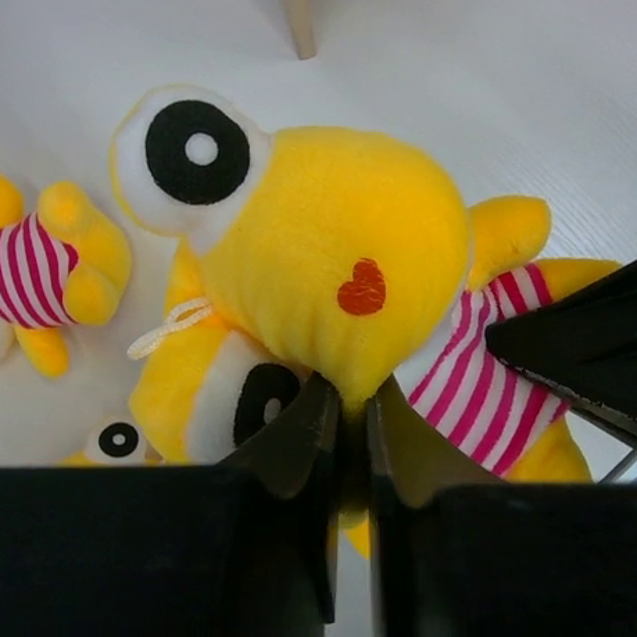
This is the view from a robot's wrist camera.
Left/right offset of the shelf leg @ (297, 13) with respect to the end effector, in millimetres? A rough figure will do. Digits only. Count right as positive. -40
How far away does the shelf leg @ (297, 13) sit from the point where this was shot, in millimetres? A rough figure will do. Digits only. 366
